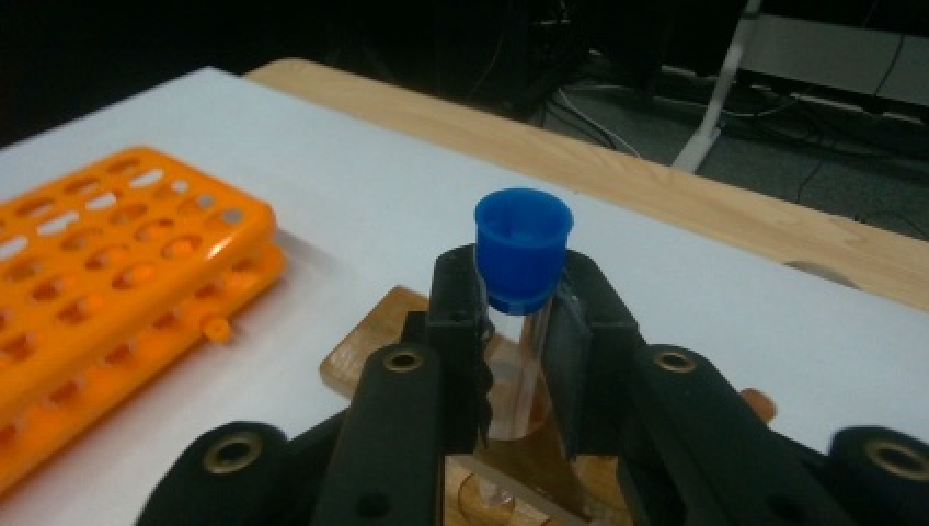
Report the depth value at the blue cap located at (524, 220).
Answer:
7.2 centimetres
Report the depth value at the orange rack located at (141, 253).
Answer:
21.1 centimetres
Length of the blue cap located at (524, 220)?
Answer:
1.9 centimetres
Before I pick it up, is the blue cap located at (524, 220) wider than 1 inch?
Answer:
no
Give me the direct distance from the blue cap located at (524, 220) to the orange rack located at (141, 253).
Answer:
20.6 centimetres
